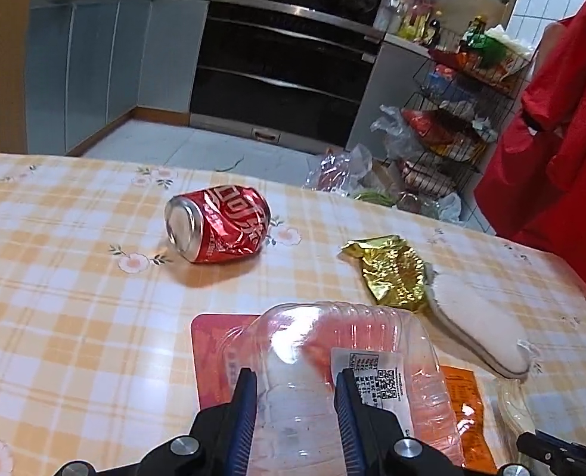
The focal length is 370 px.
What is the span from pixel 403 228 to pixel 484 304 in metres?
0.188

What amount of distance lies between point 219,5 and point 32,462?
6.489 feet

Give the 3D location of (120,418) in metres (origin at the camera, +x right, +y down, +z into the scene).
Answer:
(-0.118, 0.118, 0.206)

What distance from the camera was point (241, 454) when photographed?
0.250ft

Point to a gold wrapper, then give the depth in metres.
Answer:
(390, 271), 0.389 metres

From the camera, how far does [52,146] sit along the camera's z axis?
116.0 cm

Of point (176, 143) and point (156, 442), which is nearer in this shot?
point (156, 442)

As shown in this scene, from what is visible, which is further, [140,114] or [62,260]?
[140,114]

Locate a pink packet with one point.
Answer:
[214, 346]

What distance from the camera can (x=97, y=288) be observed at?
293 mm

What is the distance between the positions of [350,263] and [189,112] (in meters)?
1.819

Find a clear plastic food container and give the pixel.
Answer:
[333, 352]

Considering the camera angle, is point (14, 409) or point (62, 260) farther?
point (62, 260)

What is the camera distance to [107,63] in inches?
54.62

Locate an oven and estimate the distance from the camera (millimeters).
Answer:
[291, 60], 1773 millimeters

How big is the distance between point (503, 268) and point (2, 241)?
2.272 ft

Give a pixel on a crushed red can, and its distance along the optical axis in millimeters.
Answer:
(217,233), 337 millimeters

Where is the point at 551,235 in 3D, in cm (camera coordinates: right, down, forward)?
(55.7, -2.4, 65.3)

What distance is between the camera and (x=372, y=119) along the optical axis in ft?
6.231

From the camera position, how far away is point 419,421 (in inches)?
4.83

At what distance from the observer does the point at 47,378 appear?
0.210m

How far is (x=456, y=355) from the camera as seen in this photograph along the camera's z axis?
0.337 metres
